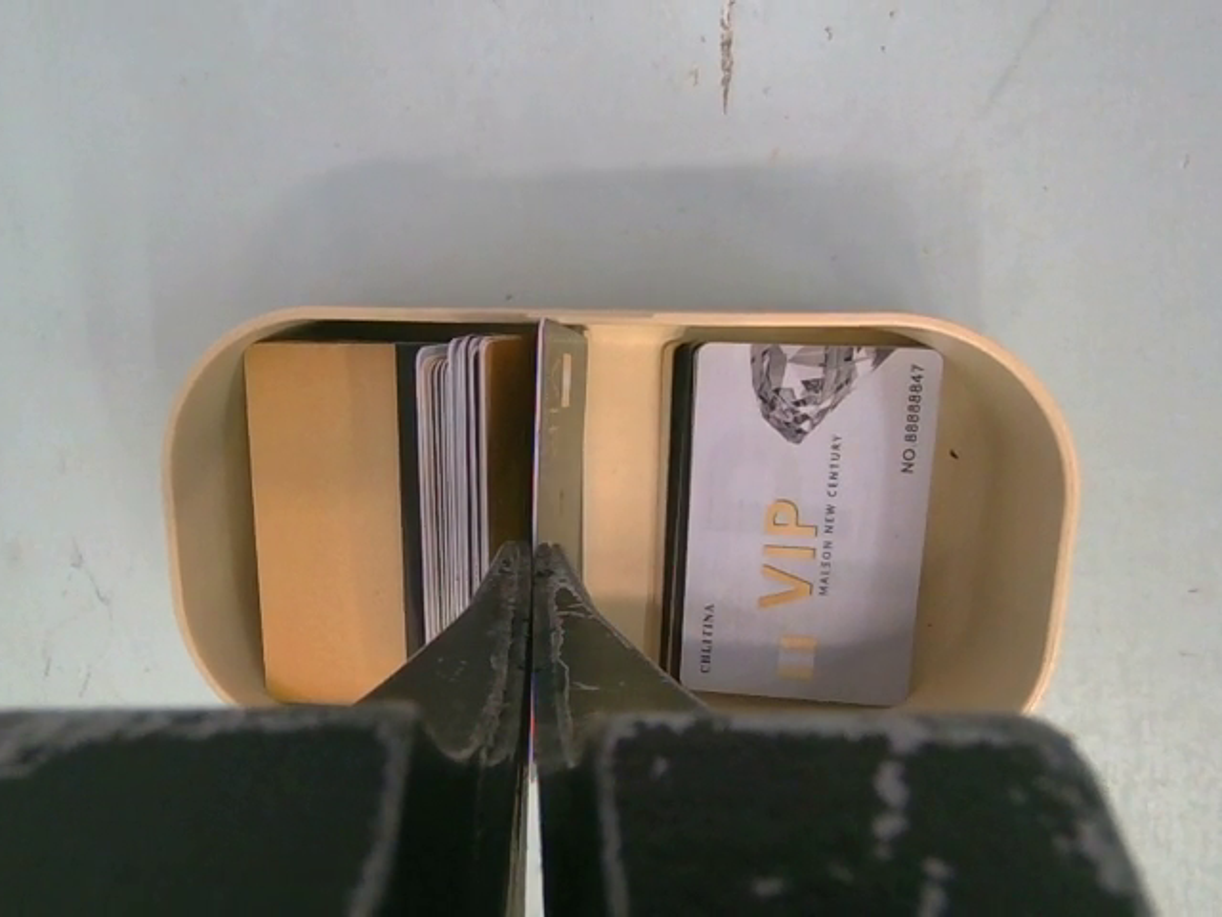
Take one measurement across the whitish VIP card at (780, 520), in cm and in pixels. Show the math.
True span ≈ 5.4 cm
Endpoints: (686, 516), (922, 527)
Span in pixels = √((922 − 686)² + (527 − 516)²) = 236 px
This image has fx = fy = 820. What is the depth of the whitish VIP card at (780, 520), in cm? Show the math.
Depth = focal length × true span ÷ span in pixels = 820 × 5.4 ÷ 236 = 18.8 cm
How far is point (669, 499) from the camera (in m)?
0.196
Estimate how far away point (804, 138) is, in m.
0.189
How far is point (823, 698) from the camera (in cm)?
19.8
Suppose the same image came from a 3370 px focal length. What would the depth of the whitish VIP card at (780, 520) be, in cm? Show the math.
Depth = focal length × true span ÷ span in pixels = 3370 × 5.4 ÷ 236 = 77.1 cm
